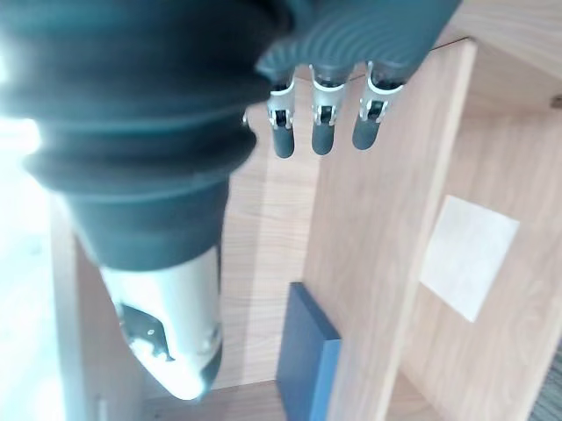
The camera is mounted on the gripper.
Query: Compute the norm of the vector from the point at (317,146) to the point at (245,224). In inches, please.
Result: ~12.3 inches
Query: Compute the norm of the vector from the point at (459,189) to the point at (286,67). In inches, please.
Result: ~21.6 inches
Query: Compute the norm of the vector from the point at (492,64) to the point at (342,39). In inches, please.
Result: ~10.1 inches
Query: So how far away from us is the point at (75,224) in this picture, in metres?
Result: ~0.062 metres
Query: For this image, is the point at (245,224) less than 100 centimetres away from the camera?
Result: yes
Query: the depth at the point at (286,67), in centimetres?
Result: ~8.5 centimetres
